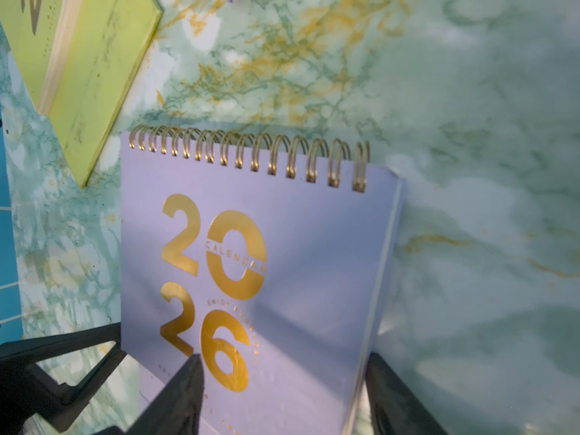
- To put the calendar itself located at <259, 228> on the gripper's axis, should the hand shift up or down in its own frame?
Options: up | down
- up
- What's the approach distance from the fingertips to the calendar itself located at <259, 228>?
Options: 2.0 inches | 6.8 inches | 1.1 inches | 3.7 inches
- 1.1 inches
